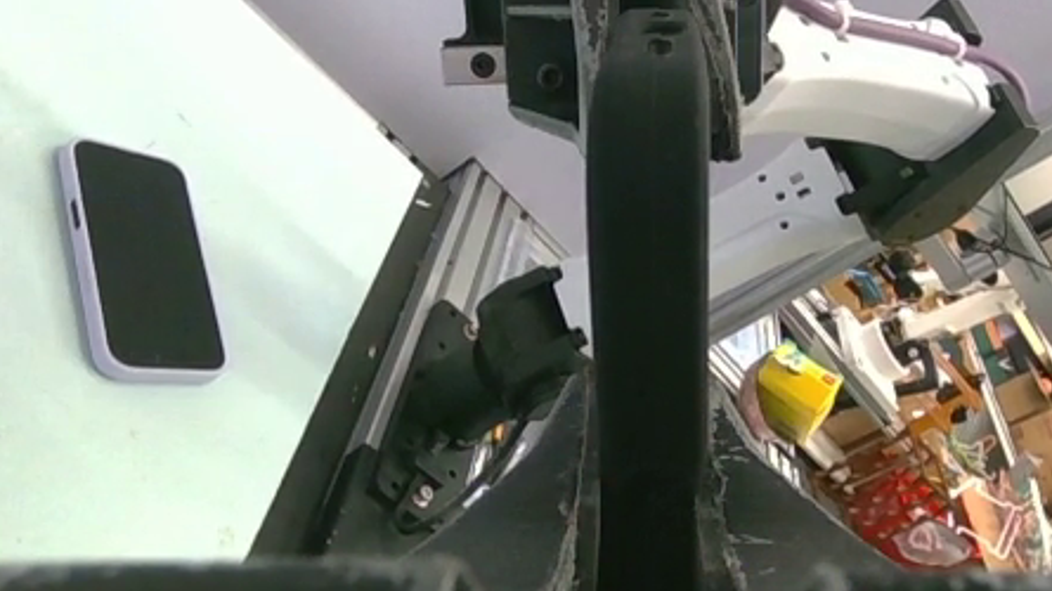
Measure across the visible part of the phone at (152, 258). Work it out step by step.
True size ≈ 7.5 cm
Endpoints: (77, 272), (200, 250)
Size in the image = √((200 - 77)² + (272 - 250)²) = 125 px
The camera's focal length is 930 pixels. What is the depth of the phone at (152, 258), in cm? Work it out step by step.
Distance from the camera = focal length · true size / size in the image = 930 · 7.5 / 125 = 55.8 cm
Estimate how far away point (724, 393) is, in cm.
110.5
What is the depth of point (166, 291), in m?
0.53
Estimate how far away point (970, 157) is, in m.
0.50
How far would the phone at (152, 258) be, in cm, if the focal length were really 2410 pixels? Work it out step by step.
Distance from the camera = focal length · true size / size in the image = 2410 · 7.5 / 125 = 144.6 cm
